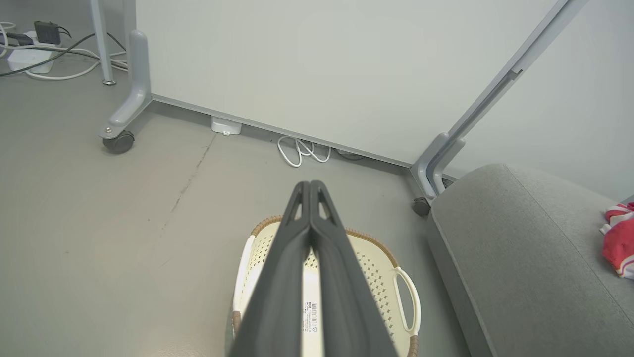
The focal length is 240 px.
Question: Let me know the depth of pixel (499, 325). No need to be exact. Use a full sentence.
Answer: The z-distance from the camera to pixel (499, 325) is 17 inches.

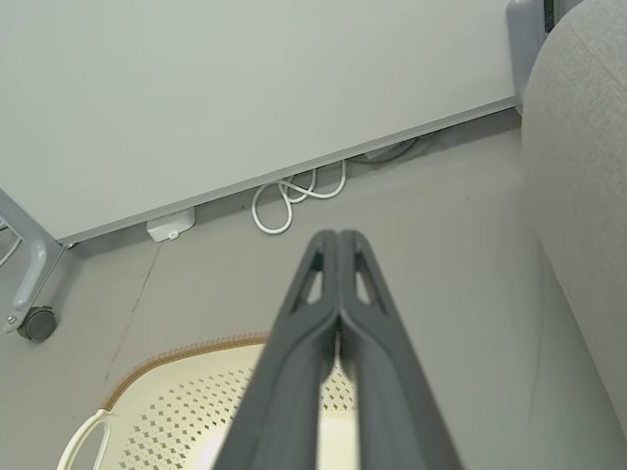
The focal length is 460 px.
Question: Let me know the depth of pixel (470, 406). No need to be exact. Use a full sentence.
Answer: The z-distance from the camera to pixel (470, 406) is 20 inches.

